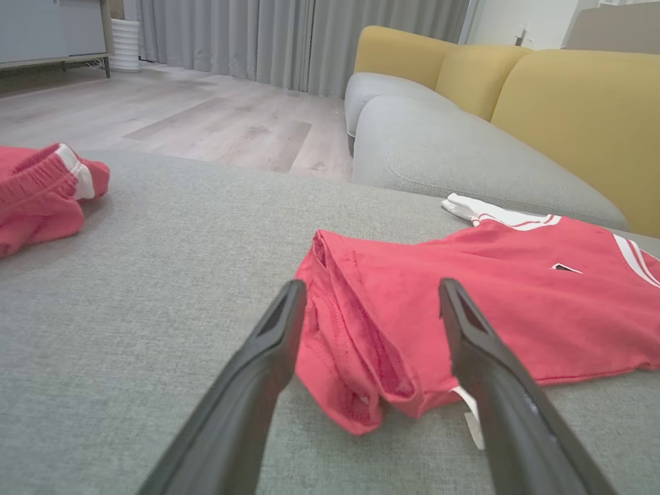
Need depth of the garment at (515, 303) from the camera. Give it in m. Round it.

approximately 0.20 meters

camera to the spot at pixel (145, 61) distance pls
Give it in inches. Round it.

approximately 136 inches

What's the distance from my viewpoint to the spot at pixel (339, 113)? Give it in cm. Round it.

approximately 277 centimeters

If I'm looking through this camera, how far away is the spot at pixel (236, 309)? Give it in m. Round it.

approximately 0.21 meters

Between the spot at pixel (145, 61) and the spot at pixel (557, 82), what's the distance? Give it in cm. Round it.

approximately 368 centimeters

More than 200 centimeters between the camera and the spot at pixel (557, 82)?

nope

